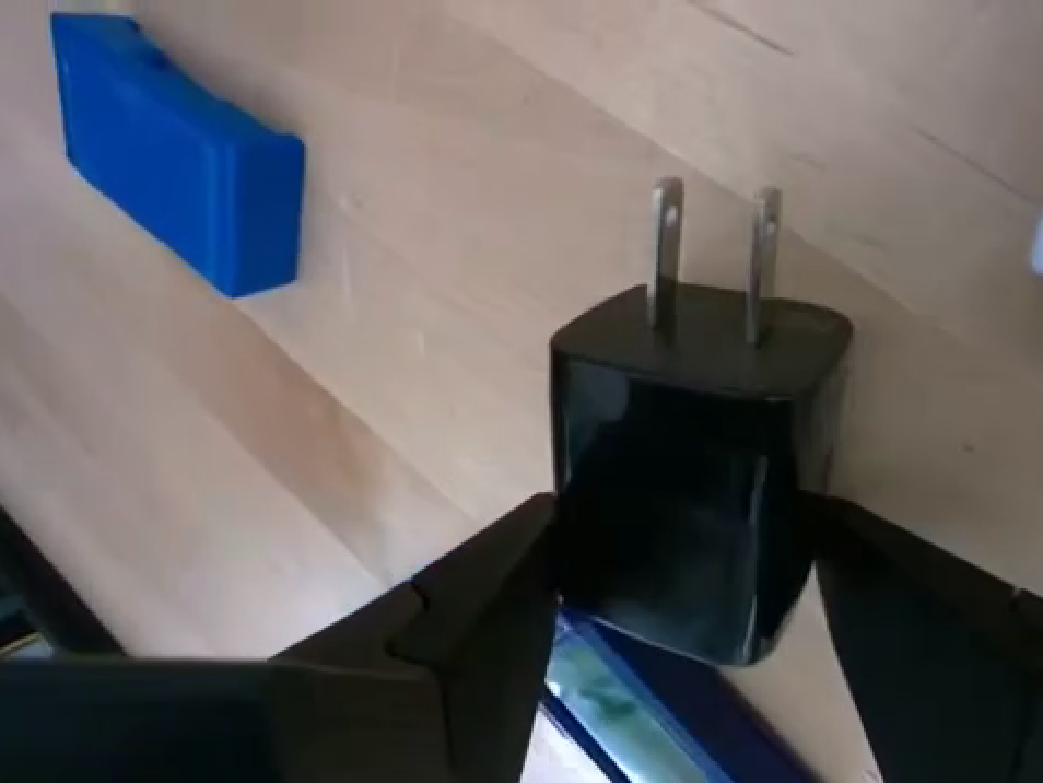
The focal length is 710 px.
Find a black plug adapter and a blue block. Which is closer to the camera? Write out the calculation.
Black plug adapter: pixel (687, 473), depth ≈ 8.2 cm
Blue block: pixel (176, 149), depth ≈ 13.0 cm
Depths: 8.2 < 13.0
Answer: black plug adapter
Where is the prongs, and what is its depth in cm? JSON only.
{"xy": [759, 274], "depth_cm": 8.3}
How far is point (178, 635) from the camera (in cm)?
27.4
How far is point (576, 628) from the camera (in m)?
0.125
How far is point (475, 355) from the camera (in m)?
0.125
